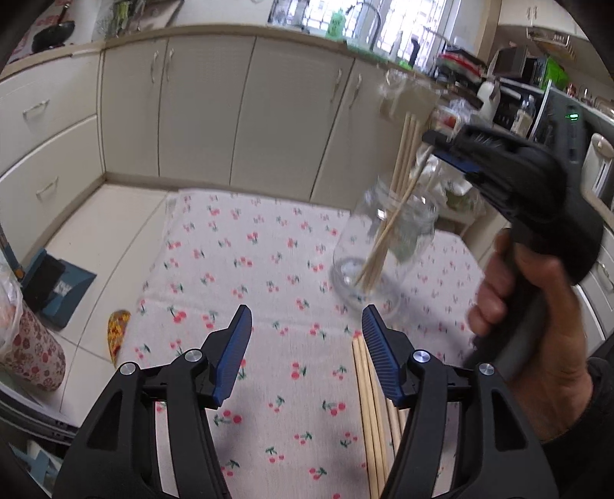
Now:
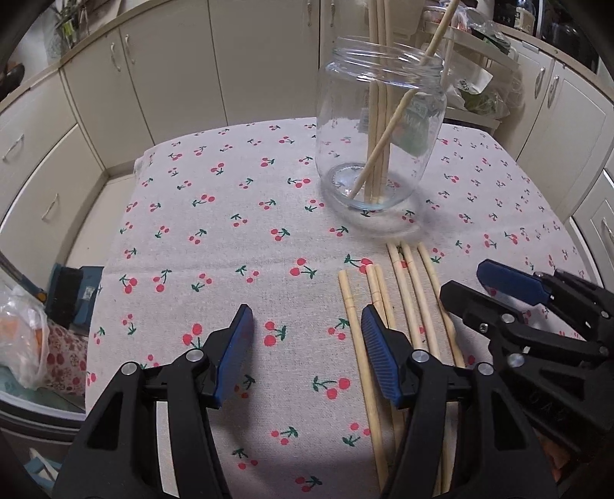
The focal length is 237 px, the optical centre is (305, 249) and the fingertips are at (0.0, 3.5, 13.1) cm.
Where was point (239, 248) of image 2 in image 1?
[273, 309]
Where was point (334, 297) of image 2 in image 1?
[337, 352]
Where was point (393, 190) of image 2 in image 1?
[380, 285]
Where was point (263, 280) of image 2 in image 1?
[291, 335]
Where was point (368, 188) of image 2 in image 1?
[365, 281]
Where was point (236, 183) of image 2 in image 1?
[269, 256]
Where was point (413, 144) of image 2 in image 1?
[402, 254]
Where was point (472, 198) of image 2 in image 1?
[435, 295]
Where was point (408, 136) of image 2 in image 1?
[401, 247]
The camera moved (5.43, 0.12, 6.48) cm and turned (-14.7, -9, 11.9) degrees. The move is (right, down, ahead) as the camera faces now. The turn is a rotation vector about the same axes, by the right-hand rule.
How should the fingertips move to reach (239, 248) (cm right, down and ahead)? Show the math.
Match in image 1: (273, 309)
Lens distortion: small
Corrected for the turn = (273, 309) rotated by (14.7, 9, -11.9) degrees = (317, 248)
Shift in x = 317 - 239 = 78 px
Pixels from centre = 317 - 305 = 12 px
Depth = (focal length · move right - pixels from centre · move ahead) / shift = (237 · 5.43 - 12 · 6.48) / 78 = (1286.91 - 77.76) / 78 = 1209.15 / 78 = 15.5 cm
Right of the camera = (x - centre x) · depth / focal length = (239 - 305) · 15.5 / 237 = -4.3 cm
Down from the camera = (y - centre y) · depth / focal length = (248 - 249) · 15.5 / 237 = -0.1 cm
From the fingertips = (right, down, depth) - fingertips = (-4.3, -0.1, 15.5) - (0.0, 3.5, 13.1) = (-4.3, -3.6, 2.4) cm
Between the fingers? no
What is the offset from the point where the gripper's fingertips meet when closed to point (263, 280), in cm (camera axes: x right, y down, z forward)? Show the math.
Match in image 1: (291, 335)
Lens distortion: small
Corrected for the turn = (291, 335) rotated by (14.7, 9, -11.9) degrees = (339, 269)
Shift in x = 339 - 263 = 76 px
Pixels from centre = 339 - 305 = 34 px
Depth = (focal length · move right - pixels from centre · move ahead) / shift = (237 · 5.43 - 34 · 6.48) / 76 = (1286.91 - 220.32) / 76 = 1066.59 / 76 = 14.0 cm
Right of the camera = (x - centre x) · depth / focal length = (263 - 305) · 14.0 / 237 = -2.5 cm
Down from the camera = (y - centre y) · depth / focal length = (280 - 249) · 14.0 / 237 = 1.8 cm
From the fingertips = (right, down, depth) - fingertips = (-2.5, 1.8, 14.0) - (0.0, 3.5, 13.1) = (-2.5, -1.7, 0.9) cm
Between the fingers? maybe
